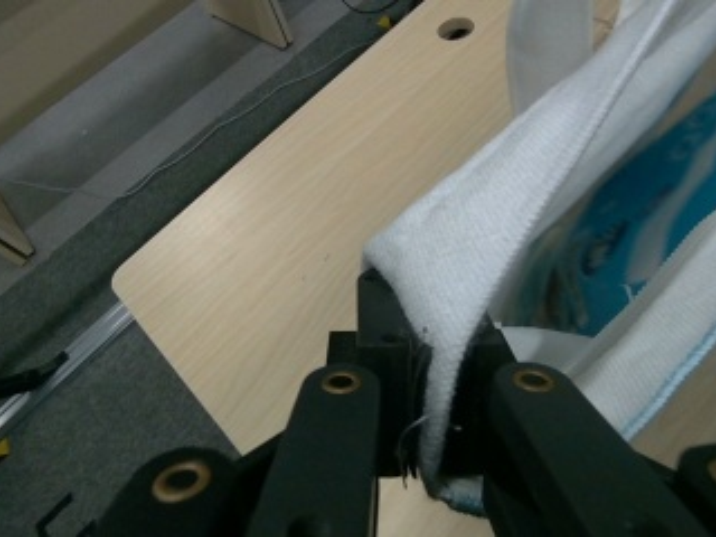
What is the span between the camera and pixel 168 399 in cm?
131.6

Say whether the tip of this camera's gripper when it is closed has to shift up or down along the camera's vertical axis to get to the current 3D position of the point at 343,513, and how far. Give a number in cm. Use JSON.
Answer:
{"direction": "down", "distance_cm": 1.7}

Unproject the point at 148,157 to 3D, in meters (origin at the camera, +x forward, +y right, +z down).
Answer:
(1.715, -0.731, -0.388)

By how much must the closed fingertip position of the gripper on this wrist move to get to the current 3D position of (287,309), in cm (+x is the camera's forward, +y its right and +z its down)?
(37.7, -8.3, 3.4)

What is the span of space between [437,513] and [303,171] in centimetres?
39.3

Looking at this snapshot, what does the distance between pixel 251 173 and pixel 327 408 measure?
567 mm

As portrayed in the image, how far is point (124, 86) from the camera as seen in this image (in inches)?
78.55

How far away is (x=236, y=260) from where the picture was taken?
0.54 m

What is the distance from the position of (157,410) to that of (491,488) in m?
1.39

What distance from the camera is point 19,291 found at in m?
1.53

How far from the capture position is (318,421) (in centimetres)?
6.4

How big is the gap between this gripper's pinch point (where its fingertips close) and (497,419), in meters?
0.05

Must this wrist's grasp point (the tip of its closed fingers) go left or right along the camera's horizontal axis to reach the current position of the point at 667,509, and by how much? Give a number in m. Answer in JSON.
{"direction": "right", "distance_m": 0.019}

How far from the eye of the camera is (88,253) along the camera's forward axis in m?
1.54

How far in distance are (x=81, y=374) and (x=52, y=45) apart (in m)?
0.94

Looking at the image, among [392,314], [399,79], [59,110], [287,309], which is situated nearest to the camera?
[392,314]

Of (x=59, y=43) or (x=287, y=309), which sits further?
(x=59, y=43)

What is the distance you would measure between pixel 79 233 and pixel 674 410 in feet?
5.60

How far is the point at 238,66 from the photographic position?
6.119 feet

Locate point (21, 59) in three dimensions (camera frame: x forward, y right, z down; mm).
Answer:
(1374, -940, -585)

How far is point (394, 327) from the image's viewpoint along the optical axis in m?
0.09

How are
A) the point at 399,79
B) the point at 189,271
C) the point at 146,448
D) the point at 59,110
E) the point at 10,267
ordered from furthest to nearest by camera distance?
the point at 59,110
the point at 10,267
the point at 146,448
the point at 399,79
the point at 189,271

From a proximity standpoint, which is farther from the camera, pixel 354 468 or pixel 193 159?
pixel 193 159

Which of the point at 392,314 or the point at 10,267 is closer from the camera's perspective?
the point at 392,314

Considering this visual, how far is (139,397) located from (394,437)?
1.43 m

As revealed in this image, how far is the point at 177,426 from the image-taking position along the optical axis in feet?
4.17

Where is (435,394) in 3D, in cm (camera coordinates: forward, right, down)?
(8.6, 1.4, 2.2)
